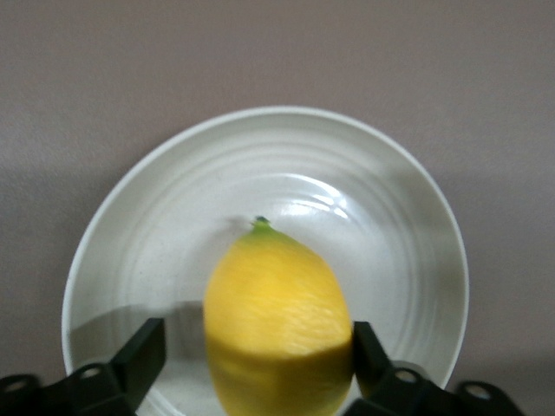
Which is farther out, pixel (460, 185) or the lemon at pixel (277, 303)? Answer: pixel (460, 185)
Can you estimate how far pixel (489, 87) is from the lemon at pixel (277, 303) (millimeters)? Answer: 185 mm
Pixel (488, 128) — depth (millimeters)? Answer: 204 mm
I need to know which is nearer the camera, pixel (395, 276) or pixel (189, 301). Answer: pixel (189, 301)
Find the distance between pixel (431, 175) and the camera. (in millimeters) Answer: 196 mm
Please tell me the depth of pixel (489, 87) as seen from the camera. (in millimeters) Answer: 201 mm
